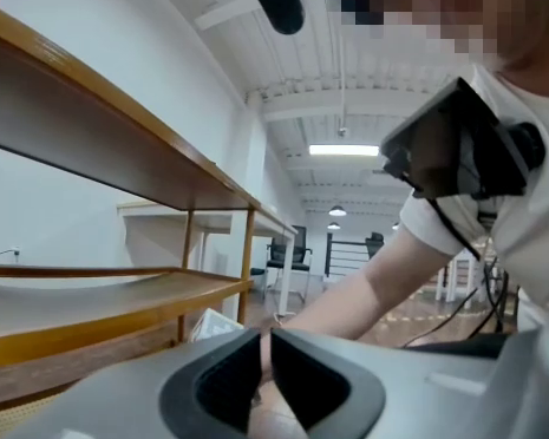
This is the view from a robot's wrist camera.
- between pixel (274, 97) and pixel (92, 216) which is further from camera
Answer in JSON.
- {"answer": "pixel (274, 97)"}
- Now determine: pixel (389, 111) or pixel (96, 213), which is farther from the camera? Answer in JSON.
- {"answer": "pixel (389, 111)"}
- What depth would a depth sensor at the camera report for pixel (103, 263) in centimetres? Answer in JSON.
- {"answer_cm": 72.7}
